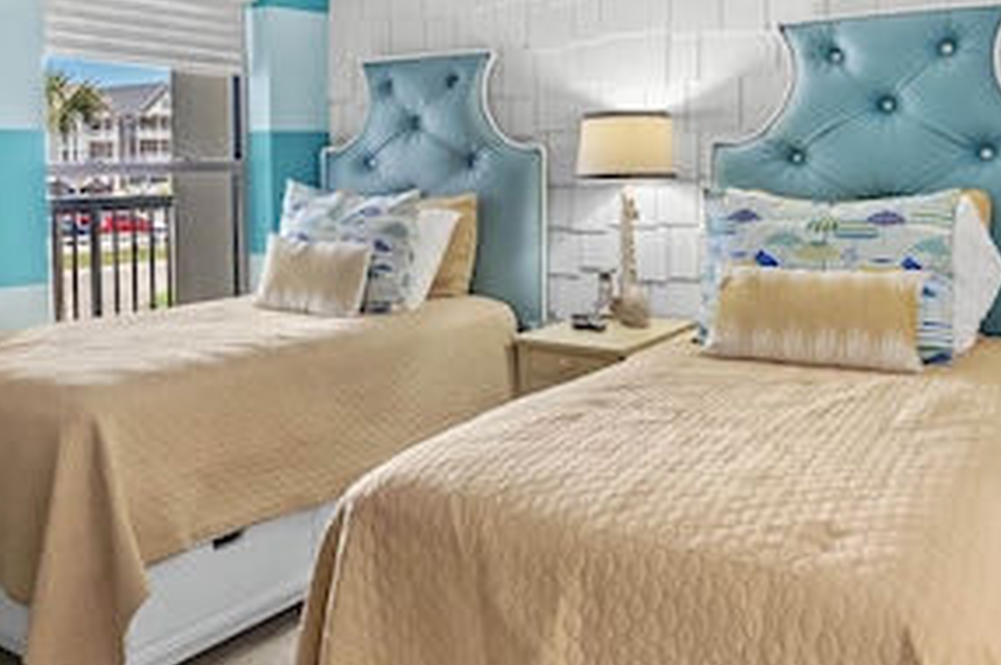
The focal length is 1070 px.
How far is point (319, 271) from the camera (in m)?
3.456
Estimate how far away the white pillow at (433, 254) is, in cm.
370.9
